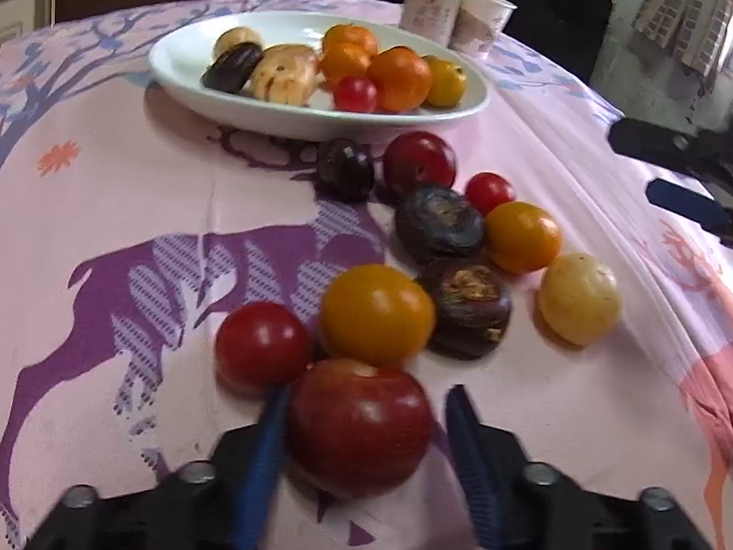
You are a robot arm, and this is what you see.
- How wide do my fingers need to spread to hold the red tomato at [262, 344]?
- Approx. 3.1 cm.
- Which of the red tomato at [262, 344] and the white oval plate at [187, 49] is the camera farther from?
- The white oval plate.
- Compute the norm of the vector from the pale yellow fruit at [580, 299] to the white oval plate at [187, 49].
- Approx. 32.5 cm.
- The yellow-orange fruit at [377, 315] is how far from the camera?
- Approx. 12.3 cm.
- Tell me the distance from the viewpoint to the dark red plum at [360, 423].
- Approx. 9.5 cm.
